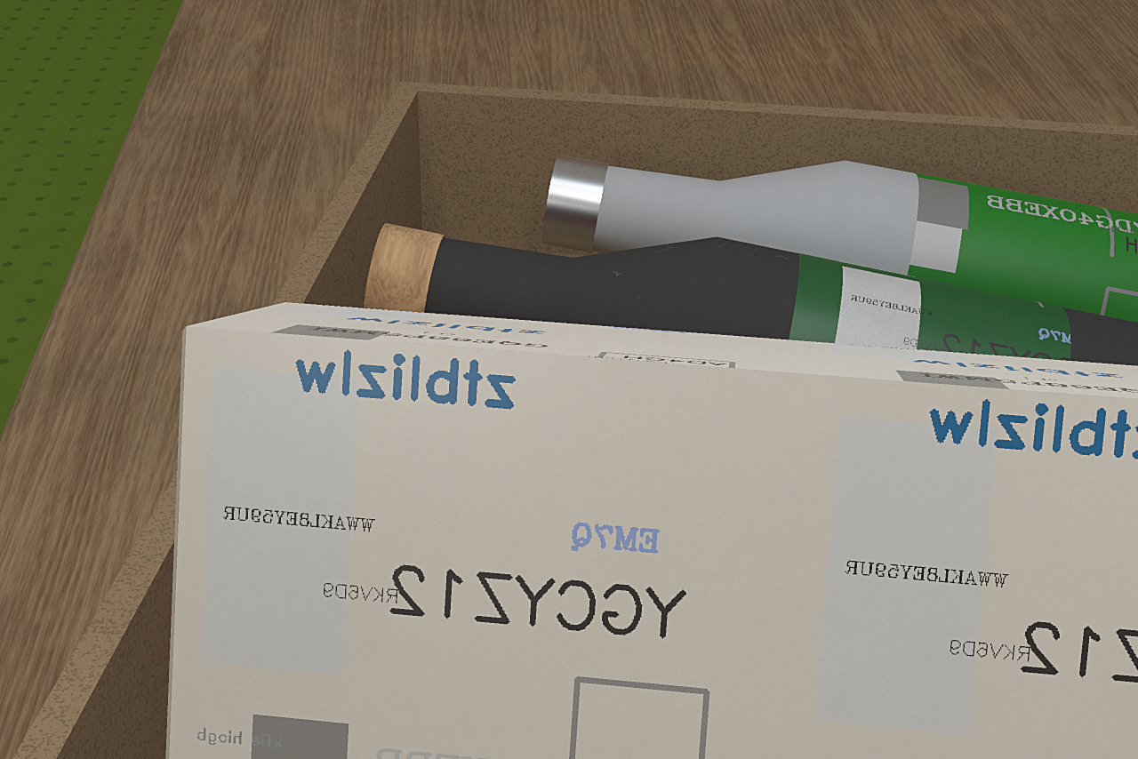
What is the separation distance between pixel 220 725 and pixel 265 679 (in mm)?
10

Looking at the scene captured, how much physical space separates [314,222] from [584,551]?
1.620ft

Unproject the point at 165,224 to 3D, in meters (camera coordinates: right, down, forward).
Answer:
(-0.168, -0.065, 0.722)

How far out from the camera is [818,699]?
252 mm

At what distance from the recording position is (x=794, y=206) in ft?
1.803

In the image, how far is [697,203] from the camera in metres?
0.559

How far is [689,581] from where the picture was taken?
0.826 feet

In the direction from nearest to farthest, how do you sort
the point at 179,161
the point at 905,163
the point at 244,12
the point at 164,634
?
the point at 164,634
the point at 905,163
the point at 179,161
the point at 244,12

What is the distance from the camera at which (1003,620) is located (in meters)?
0.247

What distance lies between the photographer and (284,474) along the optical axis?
10.10 inches

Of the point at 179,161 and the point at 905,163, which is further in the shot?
the point at 179,161

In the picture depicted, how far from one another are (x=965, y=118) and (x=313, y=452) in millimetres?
437

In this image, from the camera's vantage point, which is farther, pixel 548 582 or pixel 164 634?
pixel 164 634

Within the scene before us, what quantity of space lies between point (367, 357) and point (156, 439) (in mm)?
347

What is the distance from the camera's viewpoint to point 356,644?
0.847 ft

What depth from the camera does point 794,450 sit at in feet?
0.814

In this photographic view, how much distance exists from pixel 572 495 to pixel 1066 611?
2.85 inches

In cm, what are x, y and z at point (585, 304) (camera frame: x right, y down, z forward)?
(0.5, -2.1, 47.5)

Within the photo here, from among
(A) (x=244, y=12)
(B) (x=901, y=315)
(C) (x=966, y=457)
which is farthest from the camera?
(A) (x=244, y=12)

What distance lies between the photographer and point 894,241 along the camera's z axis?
542 mm

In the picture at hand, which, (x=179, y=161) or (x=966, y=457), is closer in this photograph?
(x=966, y=457)

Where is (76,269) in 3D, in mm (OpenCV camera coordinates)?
(-195, -43, 686)

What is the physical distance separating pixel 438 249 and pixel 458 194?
19.1cm
